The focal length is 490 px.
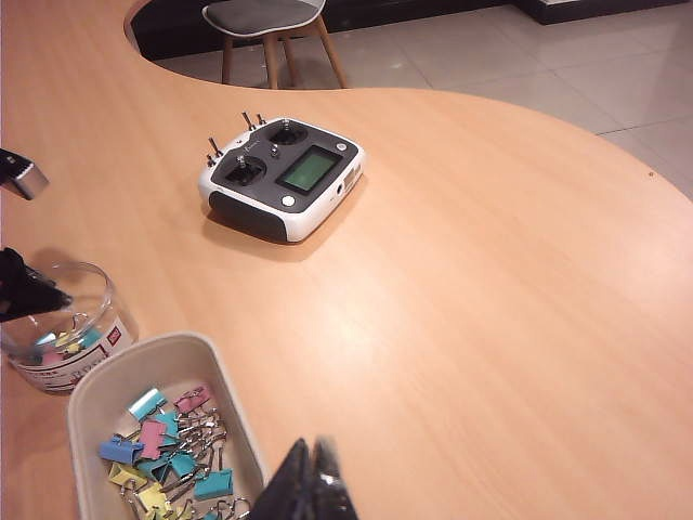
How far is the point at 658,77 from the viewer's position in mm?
2505

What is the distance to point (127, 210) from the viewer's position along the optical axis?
61.7cm

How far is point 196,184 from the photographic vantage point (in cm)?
65.0

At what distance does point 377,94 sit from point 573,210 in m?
0.39

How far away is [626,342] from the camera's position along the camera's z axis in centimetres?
43.6

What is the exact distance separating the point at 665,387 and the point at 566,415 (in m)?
0.09

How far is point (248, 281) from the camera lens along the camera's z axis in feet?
1.70

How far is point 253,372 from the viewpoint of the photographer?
17.21 inches

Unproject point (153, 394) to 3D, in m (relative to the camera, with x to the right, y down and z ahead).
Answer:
(-0.165, 0.113, 0.408)

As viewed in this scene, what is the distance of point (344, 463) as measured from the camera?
1.228ft

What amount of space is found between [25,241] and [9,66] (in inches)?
24.42

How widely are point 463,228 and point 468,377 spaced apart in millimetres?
196

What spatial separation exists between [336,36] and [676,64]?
6.403ft

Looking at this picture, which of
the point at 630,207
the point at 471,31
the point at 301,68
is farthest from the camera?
the point at 471,31

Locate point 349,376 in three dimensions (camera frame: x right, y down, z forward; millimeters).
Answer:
(-3, 103, 428)

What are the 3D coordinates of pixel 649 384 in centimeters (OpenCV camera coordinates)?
(24.3, 10.3, 40.6)

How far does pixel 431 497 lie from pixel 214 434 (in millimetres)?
170

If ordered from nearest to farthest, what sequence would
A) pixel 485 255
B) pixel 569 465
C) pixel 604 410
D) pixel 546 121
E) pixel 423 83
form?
1. pixel 569 465
2. pixel 604 410
3. pixel 485 255
4. pixel 546 121
5. pixel 423 83

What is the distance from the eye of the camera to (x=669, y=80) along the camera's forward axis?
2.48 m

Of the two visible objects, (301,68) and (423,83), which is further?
(301,68)

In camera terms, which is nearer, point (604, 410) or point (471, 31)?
point (604, 410)

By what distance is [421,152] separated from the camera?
67.5 cm

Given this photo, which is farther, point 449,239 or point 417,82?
point 417,82
